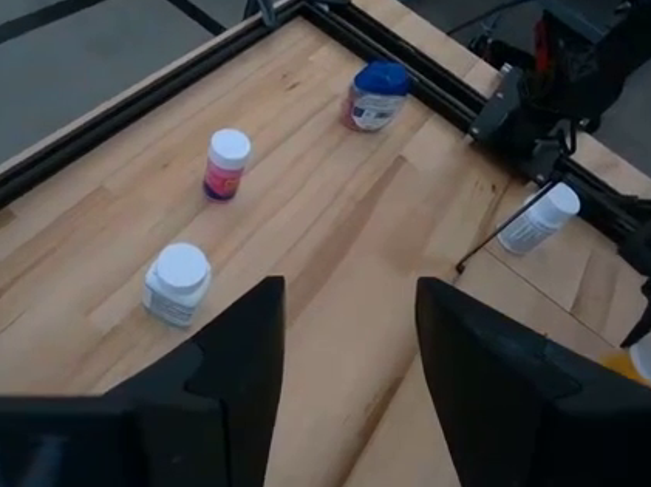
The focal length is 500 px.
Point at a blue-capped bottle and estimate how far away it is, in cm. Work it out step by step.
Location: (379, 88)
Endpoints: (366, 130), (388, 62)
Span in pixels = √((388 − 366)² + (130 − 62)²) = 71 px
True span ≈ 8.9 cm
Depth = focal length × true span ÷ span in pixels = 500 × 8.9 ÷ 71 = 62.7 cm
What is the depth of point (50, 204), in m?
0.48
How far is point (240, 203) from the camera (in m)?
0.55
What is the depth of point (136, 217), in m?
0.50
